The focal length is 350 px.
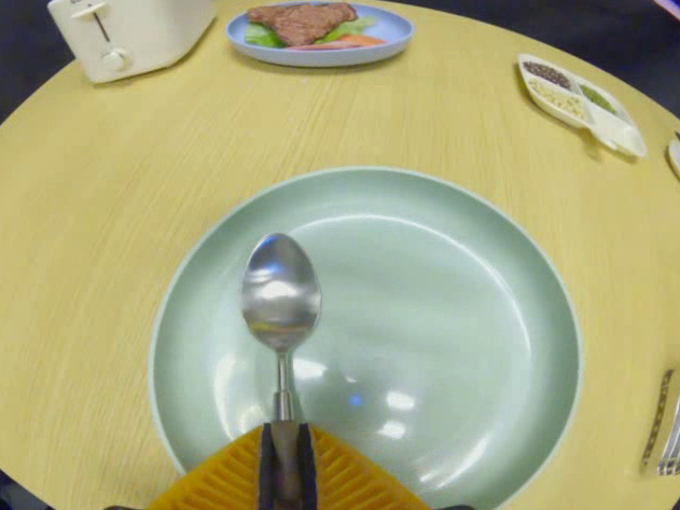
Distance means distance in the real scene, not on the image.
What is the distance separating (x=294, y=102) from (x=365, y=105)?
63mm

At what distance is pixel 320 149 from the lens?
25.4 cm

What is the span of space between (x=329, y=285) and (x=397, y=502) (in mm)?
133

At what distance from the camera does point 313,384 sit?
0.161 m

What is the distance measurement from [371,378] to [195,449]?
9.6 centimetres

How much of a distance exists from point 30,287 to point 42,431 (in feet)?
0.396

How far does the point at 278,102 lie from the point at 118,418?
1.003 ft

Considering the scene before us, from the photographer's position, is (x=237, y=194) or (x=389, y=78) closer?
(x=237, y=194)

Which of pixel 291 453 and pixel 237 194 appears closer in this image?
pixel 291 453

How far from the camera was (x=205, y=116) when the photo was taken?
0.272m

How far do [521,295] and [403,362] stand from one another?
0.265 feet

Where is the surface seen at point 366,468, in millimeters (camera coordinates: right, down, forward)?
(12, 82, 97)

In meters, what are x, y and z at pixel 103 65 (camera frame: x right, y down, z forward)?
(-0.236, -0.243, 0.247)

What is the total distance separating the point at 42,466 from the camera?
10.8 centimetres

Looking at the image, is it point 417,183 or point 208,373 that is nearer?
point 208,373

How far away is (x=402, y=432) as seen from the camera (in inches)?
5.96

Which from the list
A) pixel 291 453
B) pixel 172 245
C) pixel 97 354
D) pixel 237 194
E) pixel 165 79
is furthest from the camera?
pixel 165 79

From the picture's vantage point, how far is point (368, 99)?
292 mm

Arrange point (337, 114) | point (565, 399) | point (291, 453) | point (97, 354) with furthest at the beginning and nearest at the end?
point (337, 114) → point (97, 354) → point (565, 399) → point (291, 453)

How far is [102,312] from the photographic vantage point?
173 mm

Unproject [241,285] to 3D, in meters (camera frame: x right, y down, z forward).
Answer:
(-0.050, 0.017, 0.171)

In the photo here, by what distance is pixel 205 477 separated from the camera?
0.276ft

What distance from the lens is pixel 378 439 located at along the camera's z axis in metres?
0.149
